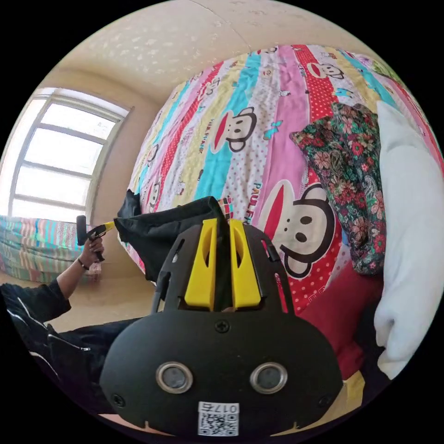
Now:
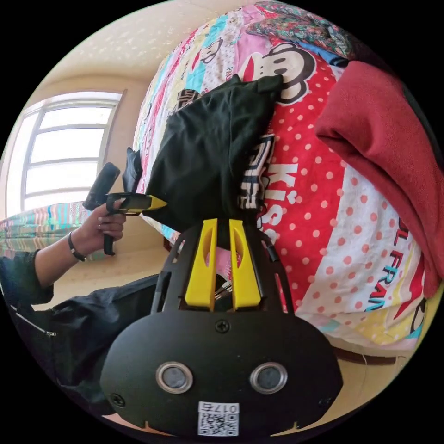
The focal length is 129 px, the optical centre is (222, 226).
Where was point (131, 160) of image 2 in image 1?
[130, 207]
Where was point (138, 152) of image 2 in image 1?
[138, 197]
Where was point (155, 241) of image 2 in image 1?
[138, 270]
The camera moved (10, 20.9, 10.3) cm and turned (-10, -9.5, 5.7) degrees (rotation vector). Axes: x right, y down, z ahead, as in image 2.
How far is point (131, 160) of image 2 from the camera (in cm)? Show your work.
In image 1: (130, 207)
Lens distortion: too large to triangulate
Estimated depth: about 59.7 cm
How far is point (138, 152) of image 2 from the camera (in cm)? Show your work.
In image 1: (138, 197)
Lens distortion: too large to triangulate
Estimated depth: about 62.4 cm
